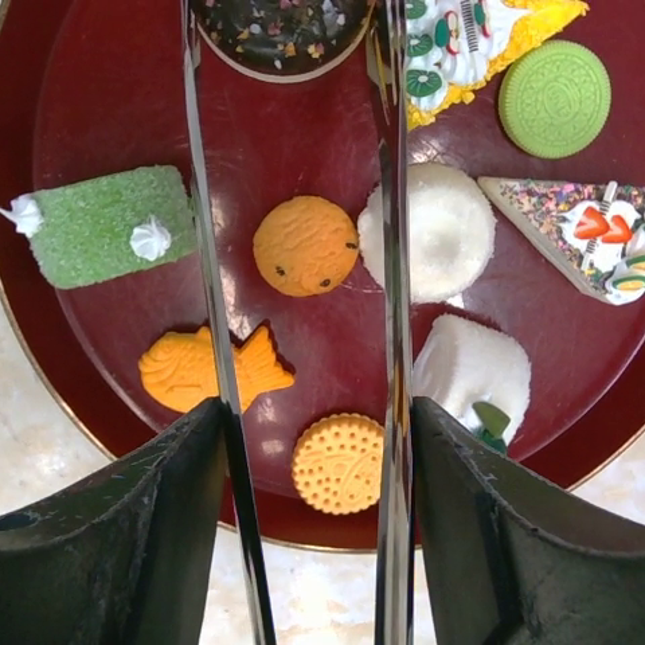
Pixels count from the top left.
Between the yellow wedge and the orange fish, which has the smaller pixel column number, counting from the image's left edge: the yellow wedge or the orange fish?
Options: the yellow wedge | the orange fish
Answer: the orange fish
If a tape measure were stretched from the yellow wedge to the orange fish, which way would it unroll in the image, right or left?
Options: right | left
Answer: left
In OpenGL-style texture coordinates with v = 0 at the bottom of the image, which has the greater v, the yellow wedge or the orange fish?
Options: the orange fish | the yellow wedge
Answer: the yellow wedge
